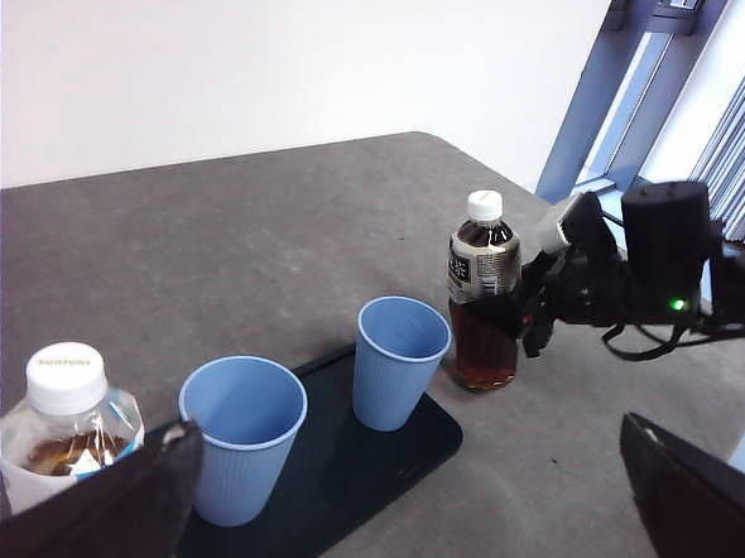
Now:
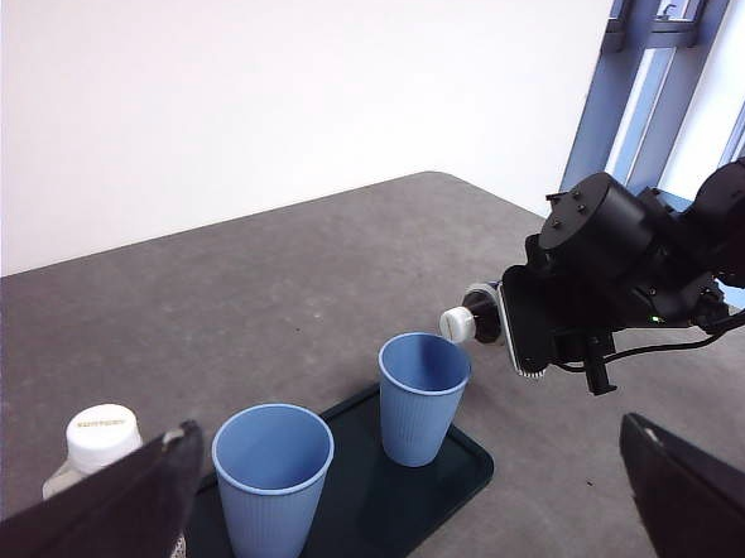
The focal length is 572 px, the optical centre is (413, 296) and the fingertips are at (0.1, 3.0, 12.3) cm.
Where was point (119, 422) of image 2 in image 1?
[85, 363]
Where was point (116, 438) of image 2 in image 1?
[82, 380]
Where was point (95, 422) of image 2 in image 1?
[58, 360]
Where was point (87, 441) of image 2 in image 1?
[49, 381]
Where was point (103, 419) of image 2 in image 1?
[67, 359]
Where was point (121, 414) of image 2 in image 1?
[87, 354]
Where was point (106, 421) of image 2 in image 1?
[71, 360]
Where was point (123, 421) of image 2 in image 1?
[89, 362]
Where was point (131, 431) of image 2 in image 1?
[99, 373]
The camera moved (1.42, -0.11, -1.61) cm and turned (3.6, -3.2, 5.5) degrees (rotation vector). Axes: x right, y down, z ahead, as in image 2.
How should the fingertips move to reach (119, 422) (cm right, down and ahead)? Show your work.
In image 1: (85, 363)
Lens distortion: small
Without the rotation = (85, 363) rotated by (-3.6, 3.2, -5.5) degrees = (132, 426)
Parallax in x = 132 − 119 = 13 px
Pixels from centre = 132 − 413 = -281 px
Depth = (focal length × move right − pixels from centre × move ahead) ÷ parallax = (572 × 1.42 − (-281) × (-1.61)) ÷ 13 = (812.24 − 452.41) ÷ 13 = 359.83 ÷ 13 = 27.7 cm
Right of the camera = (x − centre x) × depth ÷ focal length = (119 − 413) × 27.7 ÷ 572 = -14.2 cm
Down from the camera = (y − centre y) × depth ÷ focal length = (422 − 296) × 27.7 ÷ 572 = 6.1 cm
Offset = (right, down, depth) − fingertips = (-14.2, 6.1, 27.7) − (0.1, 3.0, 12.3) = (-14.3, 3.1, 15.4) cm
Between the fingers? no
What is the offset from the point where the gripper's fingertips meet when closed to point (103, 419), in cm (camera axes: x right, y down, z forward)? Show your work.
In image 1: (67, 359)
Lens distortion: small
Without the rotation = (67, 359) rotated by (-3.6, 3.2, -5.5) degrees = (115, 424)
Parallax in x = 115 − 103 = 12 px
Pixels from centre = 115 − 413 = -298 px
Depth = (focal length × move right − pixels from centre × move ahead) ÷ parallax = (572 × 1.42 − (-298) × (-1.61)) ÷ 12 = (812.24 − 479.78) ÷ 12 = 332.46 ÷ 12 = 27.7 cm
Right of the camera = (x − centre x) × depth ÷ focal length = (103 − 413) × 27.7 ÷ 572 = -15.0 cm
Down from the camera = (y − centre y) × depth ÷ focal length = (419 − 296) × 27.7 ÷ 572 = 6.0 cm
Offset = (right, down, depth) − fingertips = (-15.0, 6.0, 27.7) − (0.1, 3.0, 12.3) = (-15.1, 3.0, 15.4) cm
Between the fingers? no
